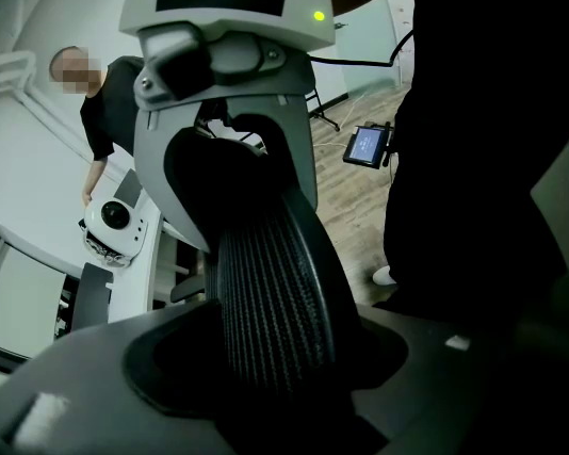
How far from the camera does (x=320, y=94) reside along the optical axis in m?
1.641

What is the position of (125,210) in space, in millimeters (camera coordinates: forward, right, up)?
(691, -941, 97)

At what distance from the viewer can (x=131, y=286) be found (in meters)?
0.679

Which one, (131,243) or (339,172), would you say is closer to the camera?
(131,243)

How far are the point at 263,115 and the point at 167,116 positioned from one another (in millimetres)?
57

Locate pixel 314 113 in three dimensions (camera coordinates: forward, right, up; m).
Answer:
(1.737, 0.403, 1.404)

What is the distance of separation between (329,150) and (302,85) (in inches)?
65.42

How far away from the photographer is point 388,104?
4.742 ft

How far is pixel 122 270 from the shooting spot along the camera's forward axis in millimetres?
803

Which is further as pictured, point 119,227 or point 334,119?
point 334,119

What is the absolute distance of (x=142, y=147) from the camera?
69 mm

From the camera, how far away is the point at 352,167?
4.417ft

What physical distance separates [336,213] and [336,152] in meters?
0.670

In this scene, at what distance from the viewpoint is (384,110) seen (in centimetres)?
144.2

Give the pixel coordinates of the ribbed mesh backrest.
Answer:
(274, 295)

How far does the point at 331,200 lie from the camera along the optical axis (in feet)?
4.287

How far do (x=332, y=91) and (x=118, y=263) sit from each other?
274.1cm

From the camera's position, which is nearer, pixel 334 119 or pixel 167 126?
pixel 167 126
